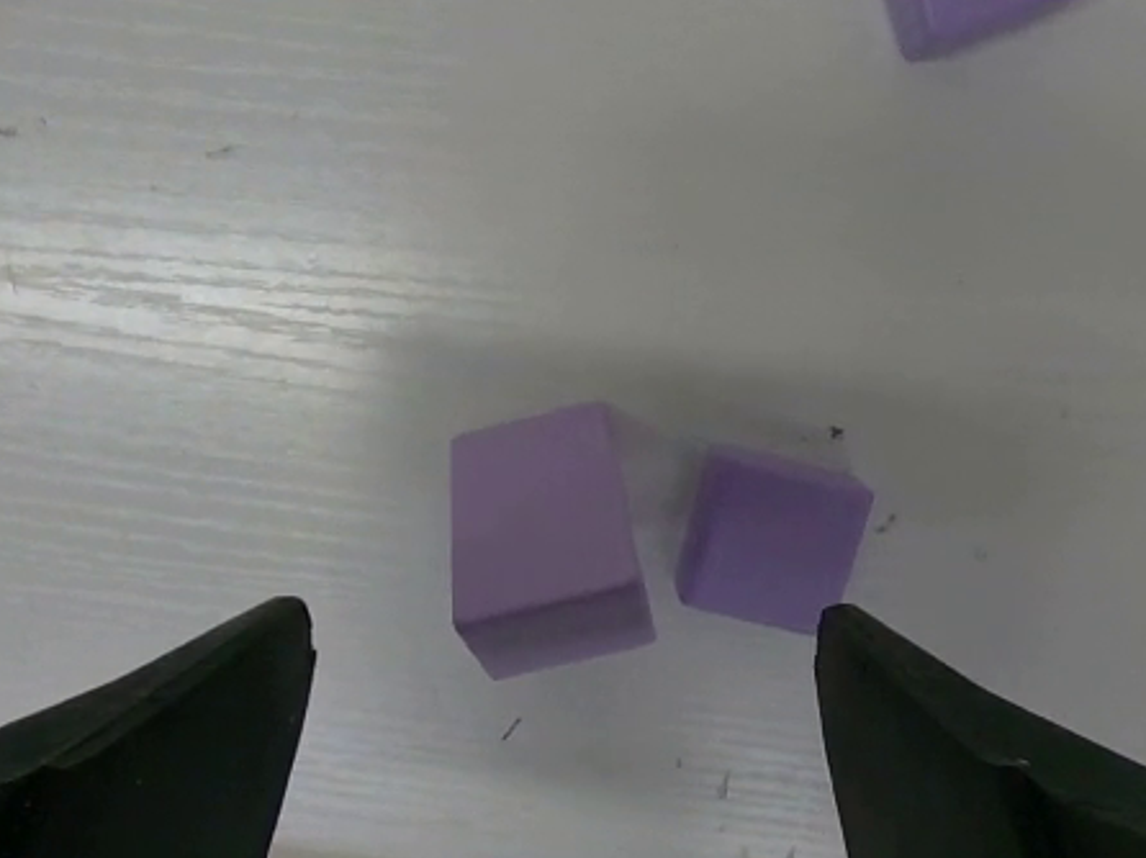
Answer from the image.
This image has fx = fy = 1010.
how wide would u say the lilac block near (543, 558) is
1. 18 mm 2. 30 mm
2

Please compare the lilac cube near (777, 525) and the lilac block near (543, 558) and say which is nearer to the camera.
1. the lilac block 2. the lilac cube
1

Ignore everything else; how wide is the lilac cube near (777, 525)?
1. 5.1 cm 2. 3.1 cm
2

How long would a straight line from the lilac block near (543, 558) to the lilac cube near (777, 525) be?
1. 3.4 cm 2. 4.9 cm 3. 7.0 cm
2

